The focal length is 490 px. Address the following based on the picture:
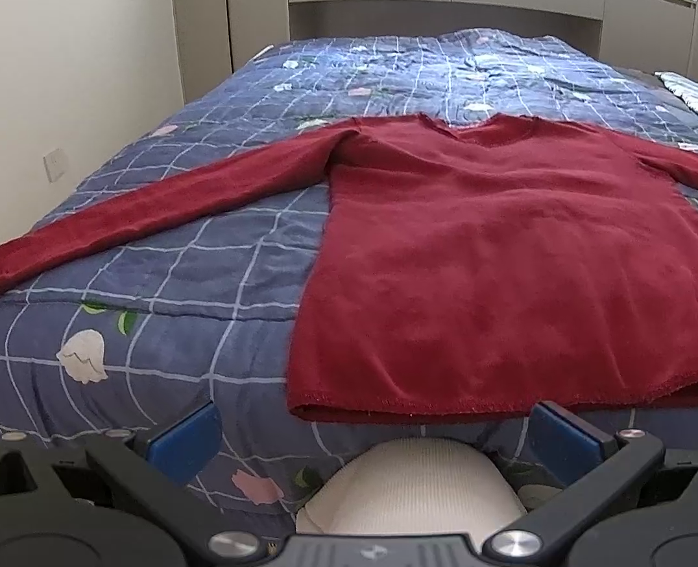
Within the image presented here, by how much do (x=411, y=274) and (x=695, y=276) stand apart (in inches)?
9.41

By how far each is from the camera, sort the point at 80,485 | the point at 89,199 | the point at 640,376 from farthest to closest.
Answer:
the point at 89,199 > the point at 640,376 > the point at 80,485

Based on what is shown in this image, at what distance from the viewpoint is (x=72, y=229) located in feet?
1.424

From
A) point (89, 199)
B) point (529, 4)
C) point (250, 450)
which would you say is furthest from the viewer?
point (529, 4)

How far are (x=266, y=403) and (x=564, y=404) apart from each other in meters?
0.179

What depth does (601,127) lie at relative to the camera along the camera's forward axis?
0.632 m

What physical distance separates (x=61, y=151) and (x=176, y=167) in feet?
3.547

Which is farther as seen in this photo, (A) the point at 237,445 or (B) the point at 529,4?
(B) the point at 529,4

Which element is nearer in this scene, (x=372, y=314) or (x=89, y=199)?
(x=372, y=314)

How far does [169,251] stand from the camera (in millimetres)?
402

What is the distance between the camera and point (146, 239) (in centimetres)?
42.3

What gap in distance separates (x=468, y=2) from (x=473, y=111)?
4.579 feet

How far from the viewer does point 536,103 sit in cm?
75.6

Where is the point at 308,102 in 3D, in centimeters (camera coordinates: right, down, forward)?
(-7.1, -30.8, 78.0)

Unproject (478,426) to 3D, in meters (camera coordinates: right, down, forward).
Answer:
(0.075, 0.084, 0.267)

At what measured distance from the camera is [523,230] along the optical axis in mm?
379

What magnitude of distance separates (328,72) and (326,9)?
4.215 ft

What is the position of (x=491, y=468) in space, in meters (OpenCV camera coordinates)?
(0.082, 0.108, 0.259)

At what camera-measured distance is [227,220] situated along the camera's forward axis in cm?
43.7

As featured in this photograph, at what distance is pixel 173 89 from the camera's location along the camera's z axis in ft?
6.460

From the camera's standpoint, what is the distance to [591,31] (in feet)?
5.711

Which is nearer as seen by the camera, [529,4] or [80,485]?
[80,485]

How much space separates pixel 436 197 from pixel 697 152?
492 mm
